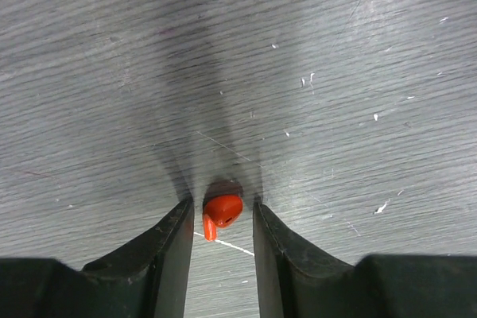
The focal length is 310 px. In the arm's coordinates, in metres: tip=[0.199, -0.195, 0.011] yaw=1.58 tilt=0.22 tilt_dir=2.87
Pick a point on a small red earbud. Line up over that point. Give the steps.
Small red earbud: at (224, 210)
Spot straight below the gripper: (221, 206)
Offset right in the image: about 0.002 m
Offset up in the image: about 0.004 m
Image right, in the arm's axes = (cos(yaw), sin(yaw)) = (cos(1.58), sin(1.58)) = (-0.009, 1.000)
Image up, in the arm's axes = (-sin(yaw), cos(yaw)) = (-1.000, -0.009)
Move = offset right * image right + offset up * image up = 0.002 * (-0.009, 1.000) + 0.004 * (-1.000, -0.009) = (-0.004, 0.002) m
New position = tip + move = (0.199, -0.195) + (-0.004, 0.002) = (0.195, -0.193) m
Distance to move = sqrt((-0.004)^2 + 0.002^2) = 0.004 m
Lined up to begin with (within 0.02 m)? 0.004 < 0.02, so yes
